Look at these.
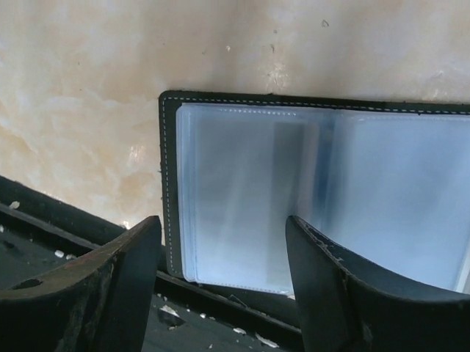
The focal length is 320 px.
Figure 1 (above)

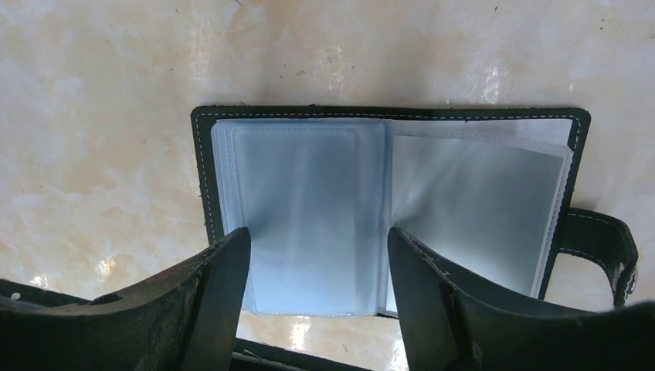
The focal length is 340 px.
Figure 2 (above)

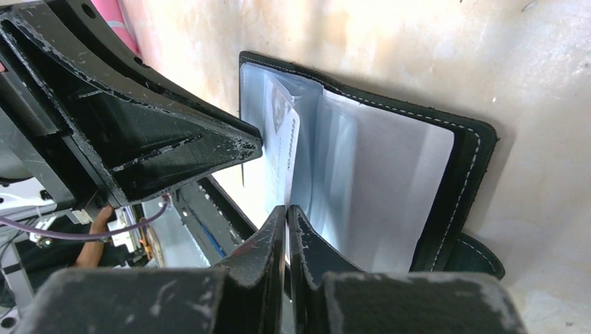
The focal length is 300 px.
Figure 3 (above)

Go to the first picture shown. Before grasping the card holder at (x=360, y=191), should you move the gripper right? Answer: Yes.
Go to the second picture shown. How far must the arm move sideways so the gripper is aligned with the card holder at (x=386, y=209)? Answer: 2.9 cm to the right.
